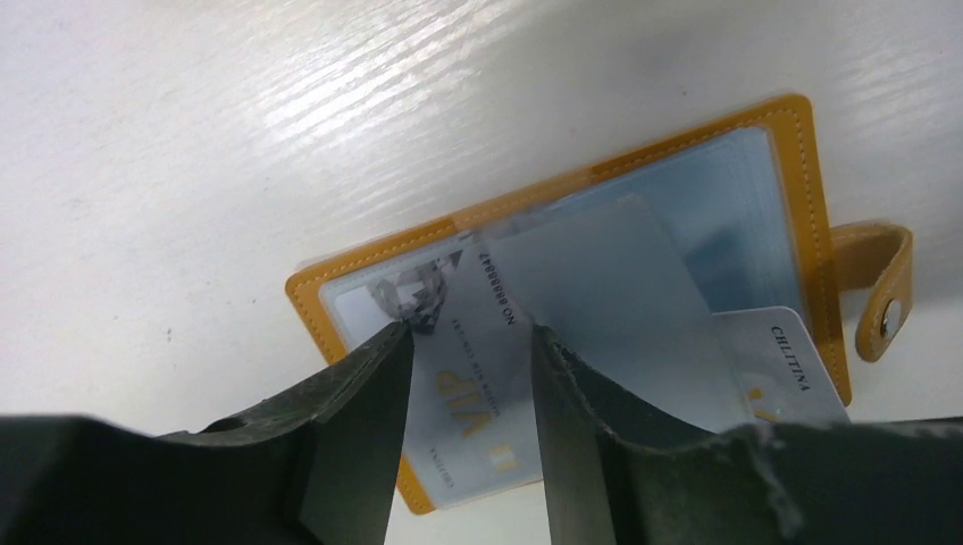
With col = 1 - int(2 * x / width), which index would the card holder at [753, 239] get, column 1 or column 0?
Column 0.
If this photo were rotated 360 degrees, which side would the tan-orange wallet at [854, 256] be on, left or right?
Right.
